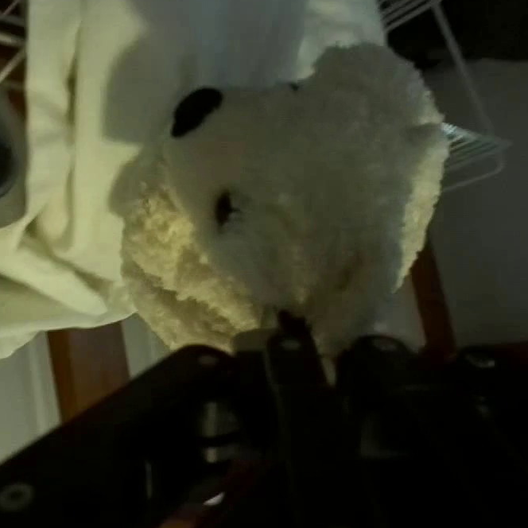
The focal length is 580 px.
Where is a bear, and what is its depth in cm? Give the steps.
Pixel: (317, 170)
Edges: (144, 189), (435, 204)
Apparent size = sqrt((435 - 144)^2 + (204 - 189)^2) = 291 px
True size: about 8.0 cm
Distance = focal length * true size / apparent size = 580 * 8.0 / 291 = 15.9 cm
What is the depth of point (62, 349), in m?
0.58
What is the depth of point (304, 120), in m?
0.15
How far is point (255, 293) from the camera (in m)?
0.15
